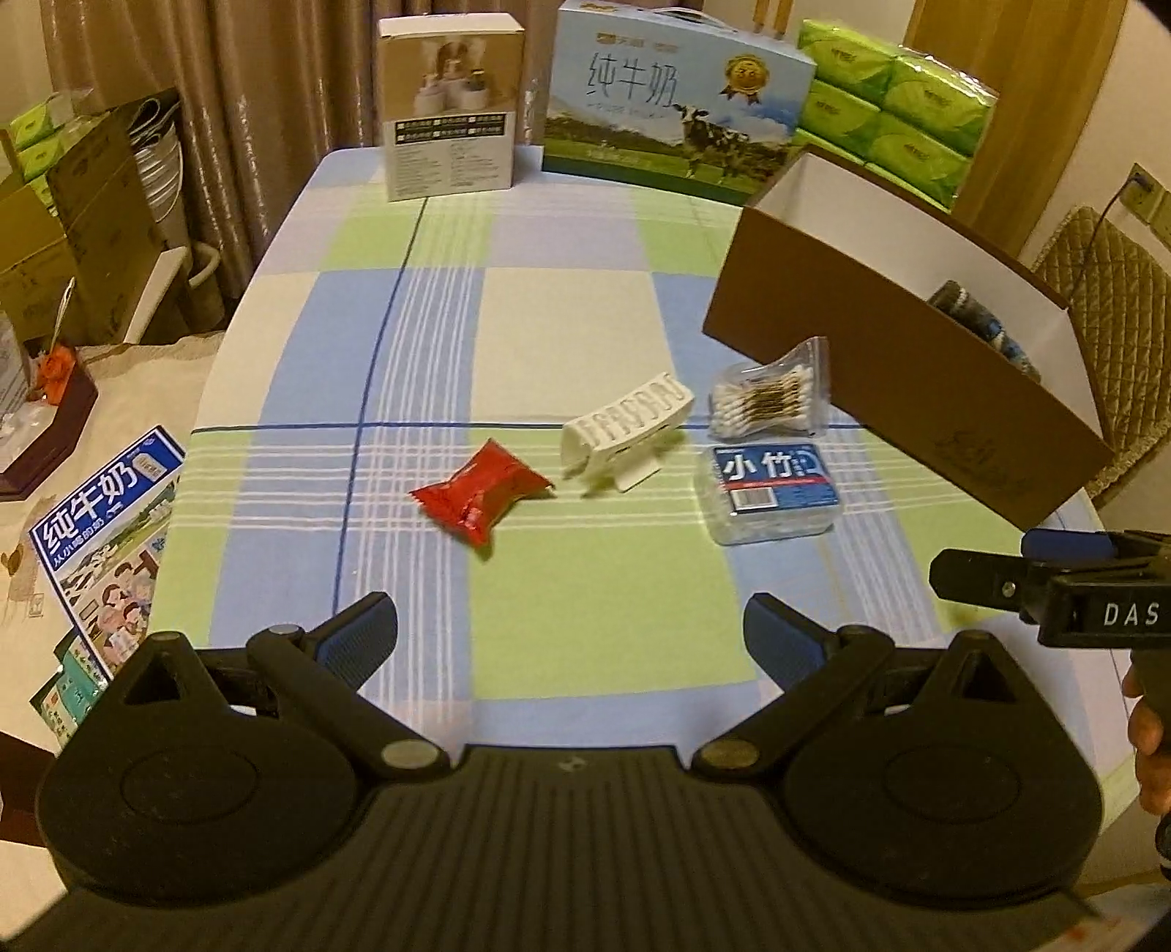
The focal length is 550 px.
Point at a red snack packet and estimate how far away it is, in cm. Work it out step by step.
Position in the image: (480, 493)
Edges: (442, 528), (517, 457)
Size in pixels = sqrt((517 - 442)^2 + (528 - 457)^2) = 103 px
Physical size: about 5.7 cm
Distance from the camera = focal length * physical size / size in pixels = 550 * 5.7 / 103 = 30.4 cm
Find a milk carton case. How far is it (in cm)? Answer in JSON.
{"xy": [678, 110], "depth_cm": 48.7}
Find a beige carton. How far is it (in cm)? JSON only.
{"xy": [451, 110], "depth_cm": 43.4}
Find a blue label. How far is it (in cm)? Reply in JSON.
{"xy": [773, 493], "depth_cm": 30.7}
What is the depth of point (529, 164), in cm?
57.3
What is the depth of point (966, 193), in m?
0.68
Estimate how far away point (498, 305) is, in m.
0.42
